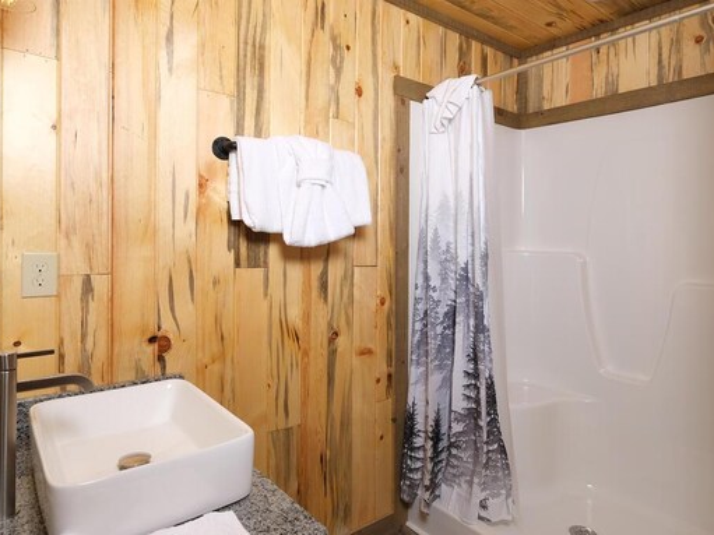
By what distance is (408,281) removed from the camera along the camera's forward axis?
206 cm

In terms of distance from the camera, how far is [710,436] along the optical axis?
1.89 metres

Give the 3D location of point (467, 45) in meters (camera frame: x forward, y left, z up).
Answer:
(2.28, -0.52, 1.04)

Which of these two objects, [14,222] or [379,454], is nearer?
[14,222]

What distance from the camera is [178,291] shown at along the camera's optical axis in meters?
1.44

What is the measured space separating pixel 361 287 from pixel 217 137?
777 mm

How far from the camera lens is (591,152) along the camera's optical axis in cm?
231

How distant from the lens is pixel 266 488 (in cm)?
90

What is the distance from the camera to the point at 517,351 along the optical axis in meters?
2.53

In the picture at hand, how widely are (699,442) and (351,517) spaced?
4.53 feet

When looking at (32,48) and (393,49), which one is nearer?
(32,48)

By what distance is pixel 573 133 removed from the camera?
2.39 metres

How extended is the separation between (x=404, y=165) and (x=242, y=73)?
768mm

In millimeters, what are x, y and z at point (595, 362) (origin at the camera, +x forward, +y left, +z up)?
(2251, -1092, -435)

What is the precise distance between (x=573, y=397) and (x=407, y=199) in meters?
1.22

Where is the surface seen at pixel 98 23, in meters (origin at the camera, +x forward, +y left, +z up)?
(1.27, 0.70, 0.66)

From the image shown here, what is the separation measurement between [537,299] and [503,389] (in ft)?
2.68

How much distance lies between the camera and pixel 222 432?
0.98 meters

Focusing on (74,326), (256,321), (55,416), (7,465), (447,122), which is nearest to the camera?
(7,465)

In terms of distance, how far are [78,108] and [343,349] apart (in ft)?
3.84

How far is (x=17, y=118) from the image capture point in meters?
1.17

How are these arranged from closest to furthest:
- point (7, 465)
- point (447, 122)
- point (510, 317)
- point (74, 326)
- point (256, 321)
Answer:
1. point (7, 465)
2. point (74, 326)
3. point (256, 321)
4. point (447, 122)
5. point (510, 317)
